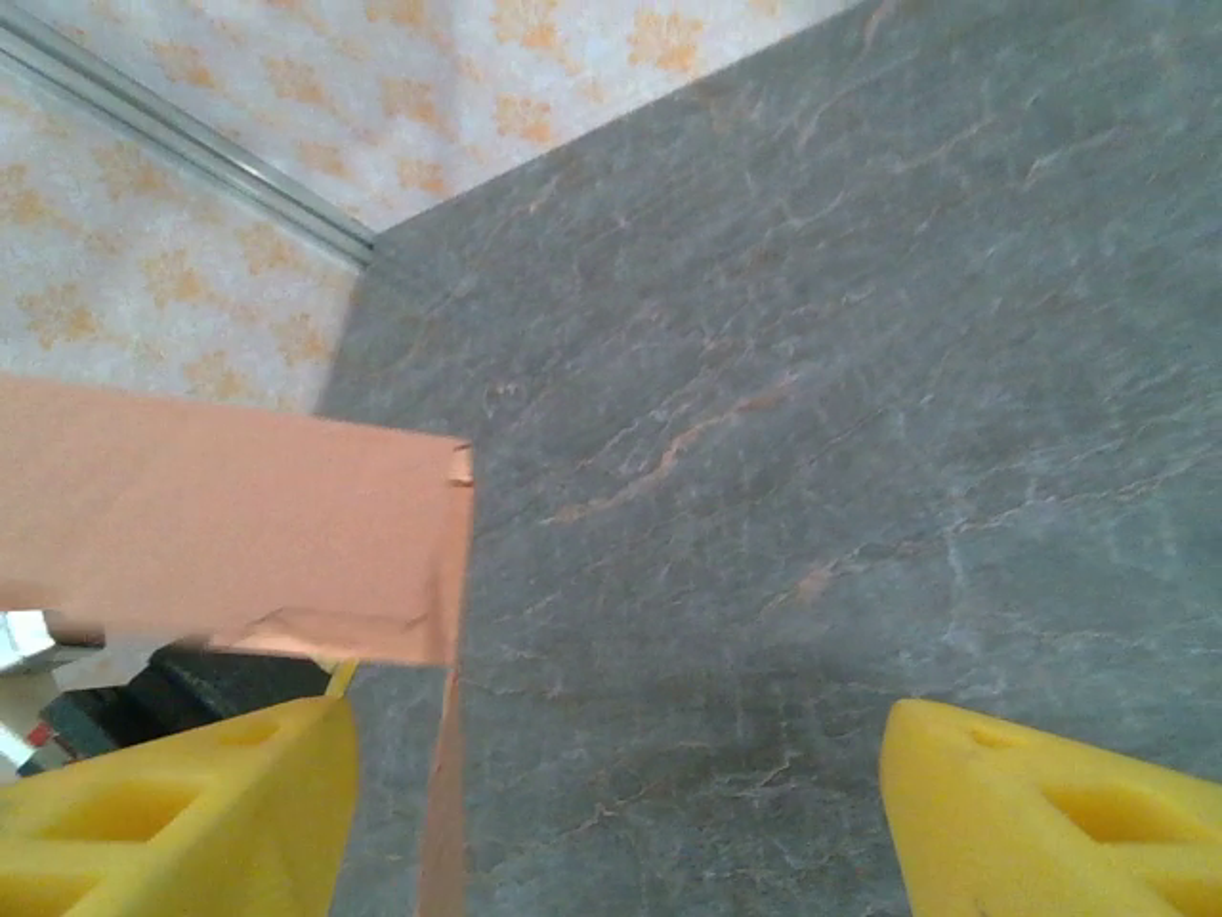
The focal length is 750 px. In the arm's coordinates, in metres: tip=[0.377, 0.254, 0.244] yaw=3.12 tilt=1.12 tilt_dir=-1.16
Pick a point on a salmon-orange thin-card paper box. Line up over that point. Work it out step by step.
Salmon-orange thin-card paper box: pixel (193, 495)
Going straight down, the gripper lands at: (1071, 807)
Gap right in the picture ≈ -0.038 m
Gap up in the picture ≈ 0.029 m
Picture right, in the arm's axes = (cos(yaw), sin(yaw)) = (cos(3.12), sin(3.12)) = (-1.000, 0.022)
Picture up, in the arm's axes = (-sin(yaw), cos(yaw)) = (-0.022, -1.000)
Move = gap right × picture right + gap up × picture up = -0.038 × (-1.000, 0.022) + 0.029 × (-0.022, -1.000) = (0.037, -0.030) m
New position = tip + move = (0.377, 0.254) + (0.037, -0.030) = (0.414, 0.224) m
Distance to move = √(0.037² + (-0.030)²) = 0.048 m
Lined up before moving (within 0.02 m)? 0.048 ≥ 0.02, so no
